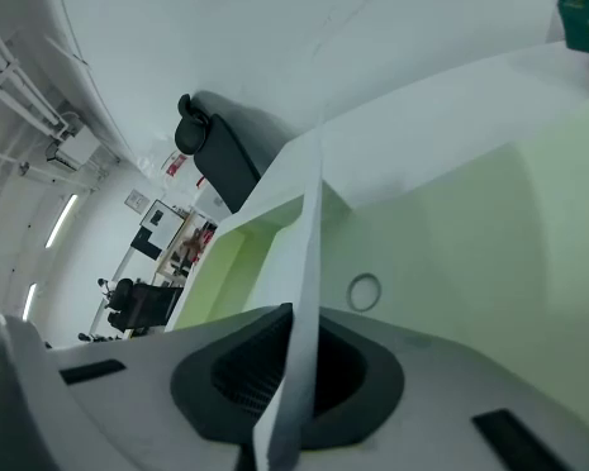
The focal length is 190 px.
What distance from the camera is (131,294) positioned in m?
1.398

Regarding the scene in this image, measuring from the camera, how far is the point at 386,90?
11.94 inches

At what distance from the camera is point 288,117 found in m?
0.515

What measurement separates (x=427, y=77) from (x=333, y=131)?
0.214 m

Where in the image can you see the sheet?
[305,237]

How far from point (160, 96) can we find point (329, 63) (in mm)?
901

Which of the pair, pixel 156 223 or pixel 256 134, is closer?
pixel 256 134

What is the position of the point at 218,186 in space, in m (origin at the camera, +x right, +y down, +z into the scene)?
(-0.409, -0.258, 0.966)

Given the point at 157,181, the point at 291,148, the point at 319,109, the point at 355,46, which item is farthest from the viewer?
the point at 157,181

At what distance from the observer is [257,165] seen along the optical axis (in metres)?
0.878

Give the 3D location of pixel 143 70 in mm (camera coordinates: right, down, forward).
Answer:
(-677, -717, 534)

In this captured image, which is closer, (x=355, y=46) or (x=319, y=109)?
(x=355, y=46)

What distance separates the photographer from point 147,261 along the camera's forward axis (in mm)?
5167

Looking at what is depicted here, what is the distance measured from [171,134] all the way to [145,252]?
8.131 ft

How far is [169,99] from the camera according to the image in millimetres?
687

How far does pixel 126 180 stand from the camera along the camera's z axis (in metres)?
4.335

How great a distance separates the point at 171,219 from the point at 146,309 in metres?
1.337

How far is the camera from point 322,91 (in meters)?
0.383
